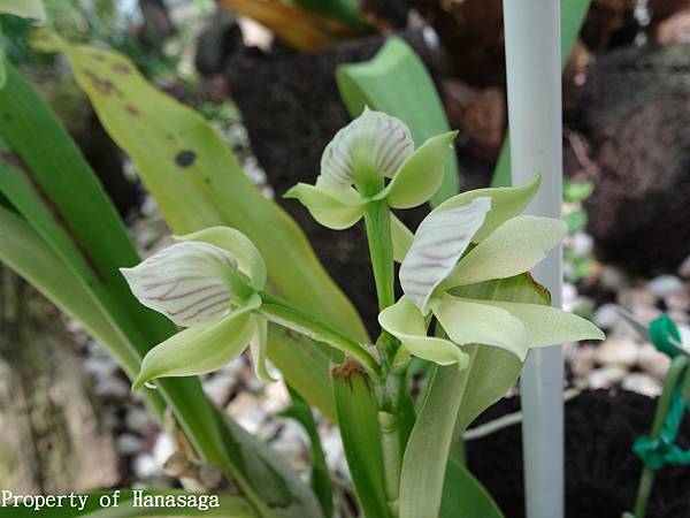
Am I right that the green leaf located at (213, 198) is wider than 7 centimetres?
No

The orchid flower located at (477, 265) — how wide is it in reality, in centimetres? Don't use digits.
Five centimetres

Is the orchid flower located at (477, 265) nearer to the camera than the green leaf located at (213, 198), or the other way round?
The orchid flower

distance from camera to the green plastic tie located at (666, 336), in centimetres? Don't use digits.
Thirty-one centimetres

